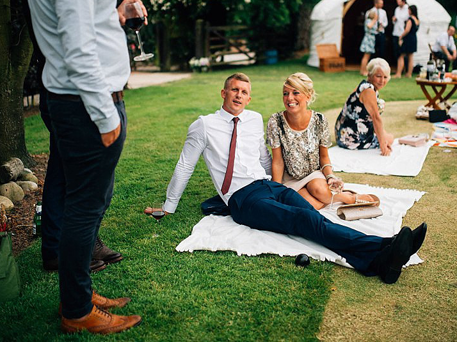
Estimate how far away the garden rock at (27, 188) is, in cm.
478.5
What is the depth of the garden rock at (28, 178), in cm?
495.3
